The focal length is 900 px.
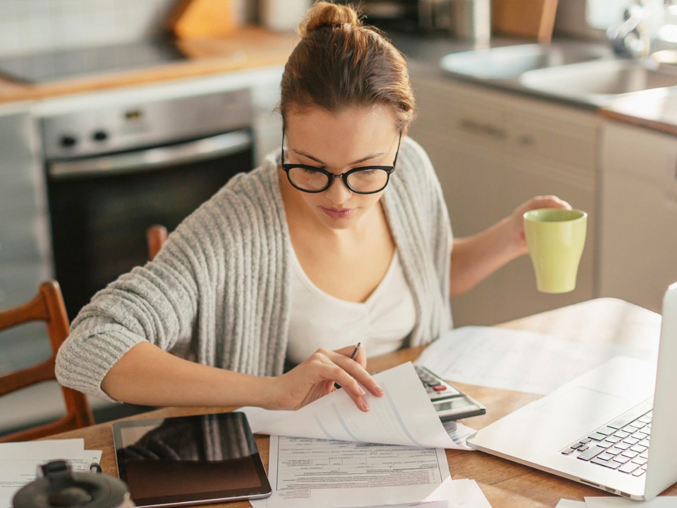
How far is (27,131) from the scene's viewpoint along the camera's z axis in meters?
2.58

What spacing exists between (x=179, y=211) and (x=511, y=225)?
1.56 metres

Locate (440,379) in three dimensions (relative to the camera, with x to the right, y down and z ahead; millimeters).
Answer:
(147, 181, 1300)

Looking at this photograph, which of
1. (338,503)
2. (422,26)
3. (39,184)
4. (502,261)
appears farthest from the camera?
(422,26)

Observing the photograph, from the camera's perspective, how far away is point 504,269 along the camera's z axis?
8.97 feet

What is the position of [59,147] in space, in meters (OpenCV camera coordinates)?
(-0.82, -0.31, 2.64)

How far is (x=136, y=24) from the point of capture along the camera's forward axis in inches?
131

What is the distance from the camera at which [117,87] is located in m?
2.69

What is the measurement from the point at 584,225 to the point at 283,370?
0.56 meters

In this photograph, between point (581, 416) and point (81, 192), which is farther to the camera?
point (81, 192)

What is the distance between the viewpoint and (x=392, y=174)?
165 cm

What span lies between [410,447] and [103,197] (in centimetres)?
184

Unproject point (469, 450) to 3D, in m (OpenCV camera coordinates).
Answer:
(0.17, 0.25, 1.16)

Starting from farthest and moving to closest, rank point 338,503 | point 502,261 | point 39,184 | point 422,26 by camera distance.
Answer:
point 422,26
point 39,184
point 502,261
point 338,503

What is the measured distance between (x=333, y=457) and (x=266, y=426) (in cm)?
12

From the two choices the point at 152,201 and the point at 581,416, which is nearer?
the point at 581,416

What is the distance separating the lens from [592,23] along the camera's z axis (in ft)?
10.1

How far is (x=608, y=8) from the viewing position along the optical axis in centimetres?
305

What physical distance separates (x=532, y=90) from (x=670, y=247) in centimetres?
57

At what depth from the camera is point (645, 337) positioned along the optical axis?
4.78 feet

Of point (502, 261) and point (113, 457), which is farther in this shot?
point (502, 261)

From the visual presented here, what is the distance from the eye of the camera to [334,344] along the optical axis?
151cm

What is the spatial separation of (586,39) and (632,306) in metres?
1.76
